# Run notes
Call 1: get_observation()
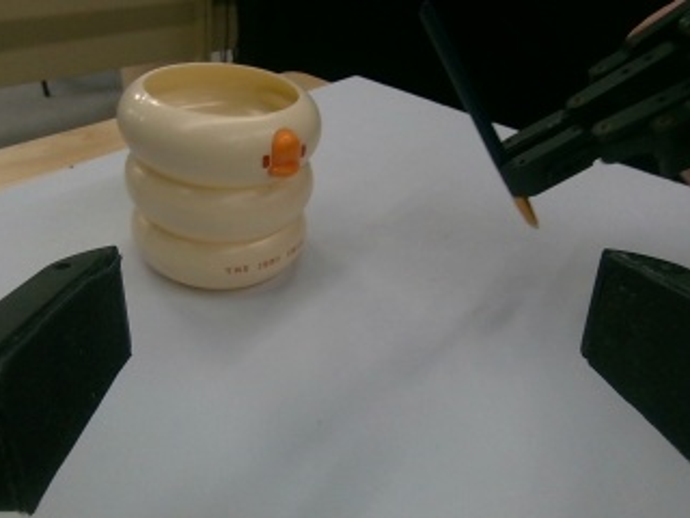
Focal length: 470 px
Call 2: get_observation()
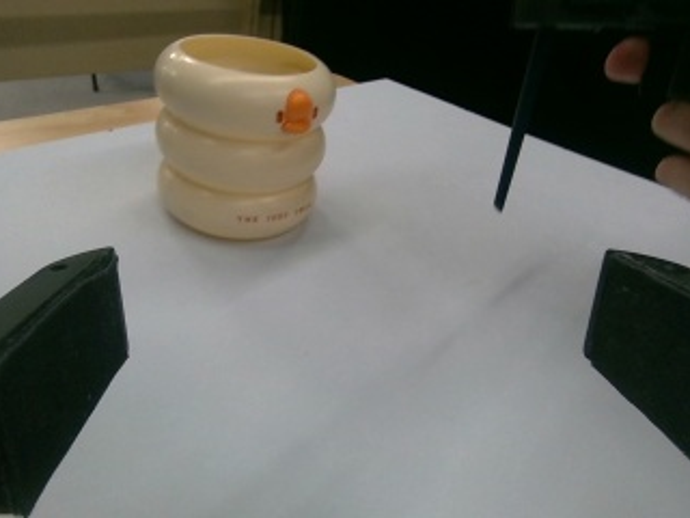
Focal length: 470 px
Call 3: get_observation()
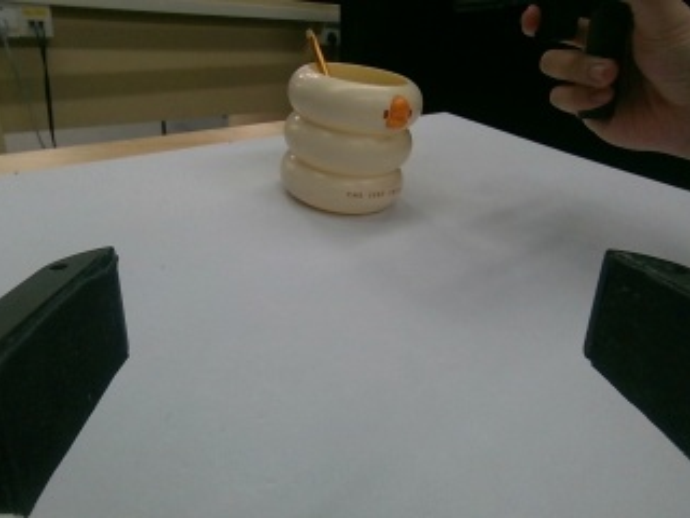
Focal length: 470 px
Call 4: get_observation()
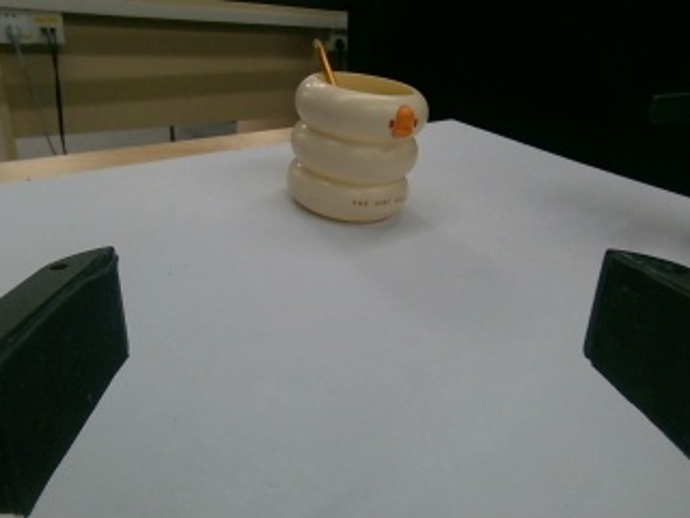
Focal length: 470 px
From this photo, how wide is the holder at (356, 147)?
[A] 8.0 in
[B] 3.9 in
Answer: B
